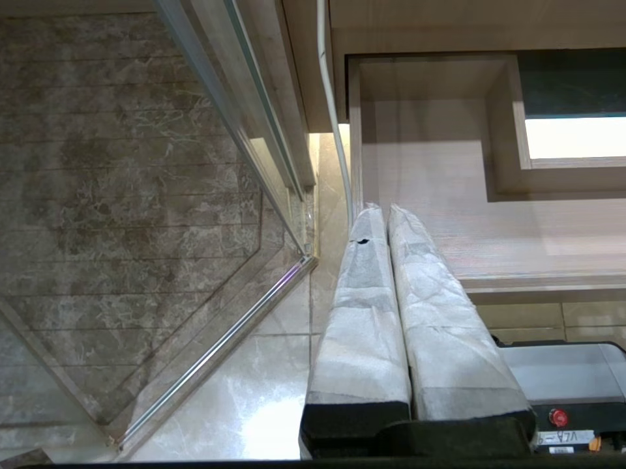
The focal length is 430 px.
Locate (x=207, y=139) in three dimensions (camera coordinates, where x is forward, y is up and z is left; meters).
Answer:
(1.022, 0.227, 0.249)

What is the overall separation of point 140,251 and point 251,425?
1.440ft

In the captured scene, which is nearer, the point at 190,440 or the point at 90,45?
the point at 190,440

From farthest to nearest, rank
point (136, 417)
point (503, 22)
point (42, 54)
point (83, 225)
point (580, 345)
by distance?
point (42, 54), point (83, 225), point (136, 417), point (580, 345), point (503, 22)

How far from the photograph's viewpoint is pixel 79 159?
1023 millimetres

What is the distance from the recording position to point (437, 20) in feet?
1.811

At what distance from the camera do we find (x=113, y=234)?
96.6 centimetres

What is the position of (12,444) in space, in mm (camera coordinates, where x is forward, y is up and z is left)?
(868, -413, 587)

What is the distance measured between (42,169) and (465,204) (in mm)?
942

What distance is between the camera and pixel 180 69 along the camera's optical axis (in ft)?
3.524

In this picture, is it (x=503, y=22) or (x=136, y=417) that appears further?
(x=136, y=417)

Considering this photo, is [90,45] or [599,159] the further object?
[90,45]

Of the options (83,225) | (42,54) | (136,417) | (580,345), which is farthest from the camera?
(42,54)

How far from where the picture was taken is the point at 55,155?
40.56 inches

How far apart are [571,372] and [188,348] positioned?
0.716 meters

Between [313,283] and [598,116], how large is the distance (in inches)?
26.25

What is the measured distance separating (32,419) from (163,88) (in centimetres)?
77.4

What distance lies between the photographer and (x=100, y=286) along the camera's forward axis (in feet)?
3.067

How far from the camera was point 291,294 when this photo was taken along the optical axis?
93.0cm

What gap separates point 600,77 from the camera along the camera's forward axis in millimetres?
797

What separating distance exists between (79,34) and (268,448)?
1.088 m

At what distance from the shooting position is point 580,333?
881 millimetres

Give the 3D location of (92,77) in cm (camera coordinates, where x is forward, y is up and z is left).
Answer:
(107.9, 38.5, 53.8)
